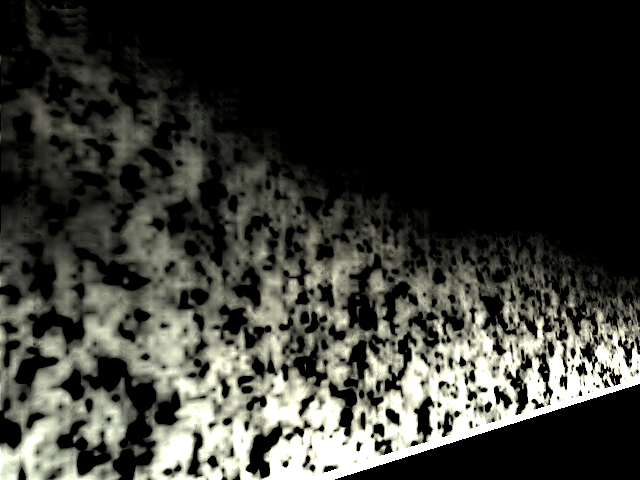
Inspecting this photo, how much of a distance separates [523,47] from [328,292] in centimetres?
128.8

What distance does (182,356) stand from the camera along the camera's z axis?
926mm

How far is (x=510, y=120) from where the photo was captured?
169.6 centimetres

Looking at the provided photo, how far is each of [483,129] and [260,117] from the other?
2.670 feet

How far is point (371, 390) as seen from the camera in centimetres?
116.4

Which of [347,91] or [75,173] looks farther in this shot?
[347,91]

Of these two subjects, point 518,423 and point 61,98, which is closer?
point 61,98

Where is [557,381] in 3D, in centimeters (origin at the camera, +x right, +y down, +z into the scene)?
(75.4, 44.9, 159.7)

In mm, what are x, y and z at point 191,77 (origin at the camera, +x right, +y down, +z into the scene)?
(-264, -334, 1033)

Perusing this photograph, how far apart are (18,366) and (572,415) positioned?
1480 millimetres

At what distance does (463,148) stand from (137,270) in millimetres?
1034

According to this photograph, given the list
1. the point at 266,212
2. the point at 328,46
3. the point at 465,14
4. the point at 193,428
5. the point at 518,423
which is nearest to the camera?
the point at 193,428

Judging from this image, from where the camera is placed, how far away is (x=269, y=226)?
3.544ft

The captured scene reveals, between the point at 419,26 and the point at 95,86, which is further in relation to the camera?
the point at 419,26

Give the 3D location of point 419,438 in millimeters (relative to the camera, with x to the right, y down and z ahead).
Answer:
(242, 483, 1224)

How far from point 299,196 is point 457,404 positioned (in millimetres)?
692

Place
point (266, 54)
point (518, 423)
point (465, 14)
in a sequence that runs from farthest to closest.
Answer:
point (465, 14), point (518, 423), point (266, 54)

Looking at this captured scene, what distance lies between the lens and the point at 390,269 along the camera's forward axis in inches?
49.72

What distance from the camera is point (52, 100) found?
2.857 feet

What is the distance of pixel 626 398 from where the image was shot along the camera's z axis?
1729 mm

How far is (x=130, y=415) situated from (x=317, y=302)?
441 millimetres

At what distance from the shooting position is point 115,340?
0.864 metres

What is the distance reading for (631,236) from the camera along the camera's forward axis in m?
2.074
